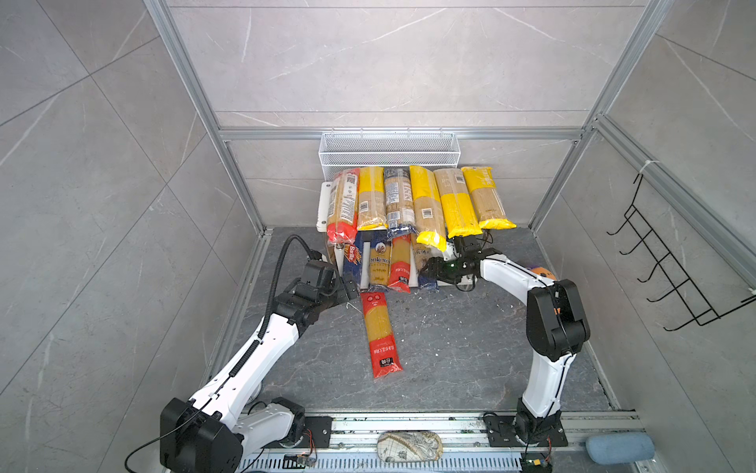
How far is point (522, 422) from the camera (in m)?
0.66
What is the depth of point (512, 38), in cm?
74.9
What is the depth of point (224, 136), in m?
0.93
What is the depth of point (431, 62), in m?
0.79
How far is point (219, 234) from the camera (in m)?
0.98
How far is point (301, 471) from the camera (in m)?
0.70
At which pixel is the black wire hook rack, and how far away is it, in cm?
(701, 312), 59.4 cm
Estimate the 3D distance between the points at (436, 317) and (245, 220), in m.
0.85
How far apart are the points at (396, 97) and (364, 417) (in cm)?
92.4
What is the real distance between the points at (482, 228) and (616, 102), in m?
0.60
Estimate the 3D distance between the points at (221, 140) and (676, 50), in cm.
125.3
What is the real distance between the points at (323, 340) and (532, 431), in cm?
60.9
